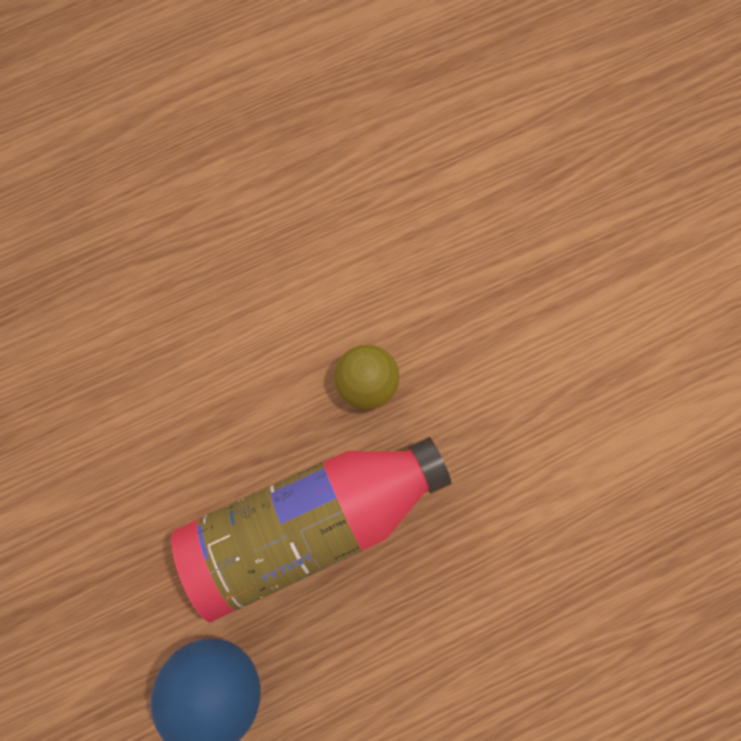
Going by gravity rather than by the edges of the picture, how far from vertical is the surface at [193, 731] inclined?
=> ~65°
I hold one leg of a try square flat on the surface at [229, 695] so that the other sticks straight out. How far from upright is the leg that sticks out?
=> ~39°
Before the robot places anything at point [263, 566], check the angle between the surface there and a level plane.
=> ~32°
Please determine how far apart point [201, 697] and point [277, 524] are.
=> ~9 centimeters
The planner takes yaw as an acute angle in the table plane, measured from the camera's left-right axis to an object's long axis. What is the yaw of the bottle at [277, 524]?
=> ~24°
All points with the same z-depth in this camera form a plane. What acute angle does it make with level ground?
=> ~17°
